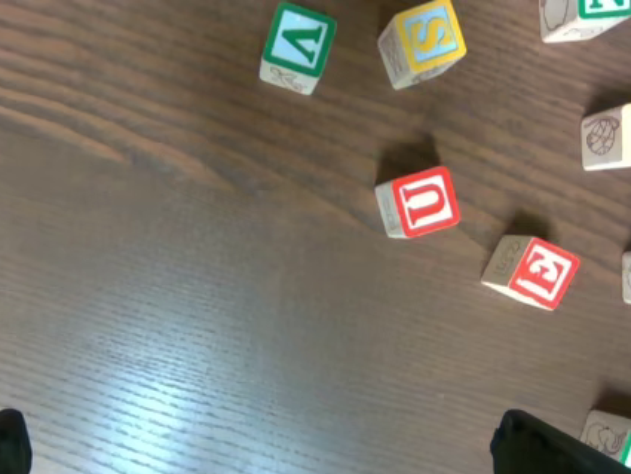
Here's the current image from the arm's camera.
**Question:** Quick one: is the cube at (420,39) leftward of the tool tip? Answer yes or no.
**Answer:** No.

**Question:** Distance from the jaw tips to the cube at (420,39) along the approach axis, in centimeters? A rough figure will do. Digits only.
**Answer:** 19

